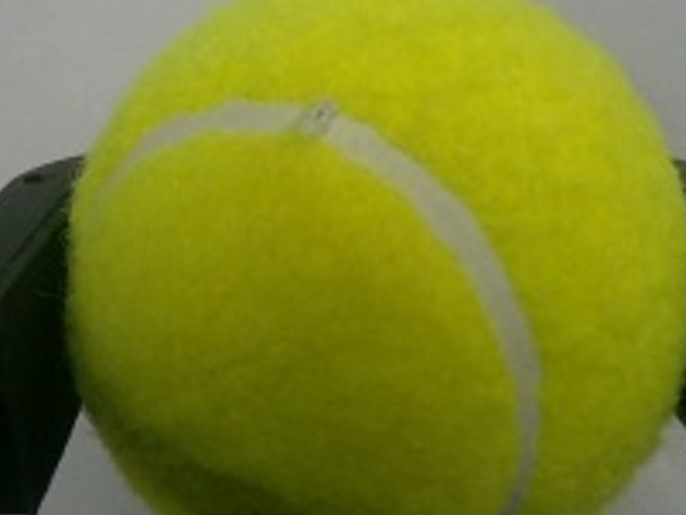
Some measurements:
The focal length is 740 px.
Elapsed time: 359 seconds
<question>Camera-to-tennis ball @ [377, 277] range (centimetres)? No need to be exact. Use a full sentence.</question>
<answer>The camera is separated from the tennis ball @ [377, 277] by 6 cm.</answer>
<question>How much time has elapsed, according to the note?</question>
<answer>The elapsed time is 359 seconds.</answer>
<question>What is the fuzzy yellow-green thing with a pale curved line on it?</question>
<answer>A tennis ball</answer>
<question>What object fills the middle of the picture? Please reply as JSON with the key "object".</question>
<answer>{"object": "tennis ball"}</answer>
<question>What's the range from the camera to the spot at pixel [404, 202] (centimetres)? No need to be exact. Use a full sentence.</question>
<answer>The distance between the camera and the spot at pixel [404, 202] comes out to 6 cm.</answer>
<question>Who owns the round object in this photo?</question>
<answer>I can't tell from the photo who owns it.</answer>
